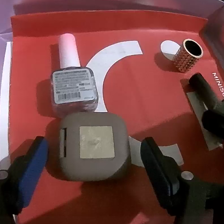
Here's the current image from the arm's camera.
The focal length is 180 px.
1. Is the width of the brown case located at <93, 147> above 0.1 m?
no
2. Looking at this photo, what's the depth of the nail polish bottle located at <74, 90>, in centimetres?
12.8 cm
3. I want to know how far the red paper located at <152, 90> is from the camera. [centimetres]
16.1 cm
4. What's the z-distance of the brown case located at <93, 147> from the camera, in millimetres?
109 mm
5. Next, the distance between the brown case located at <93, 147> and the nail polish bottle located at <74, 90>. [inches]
1.7 in
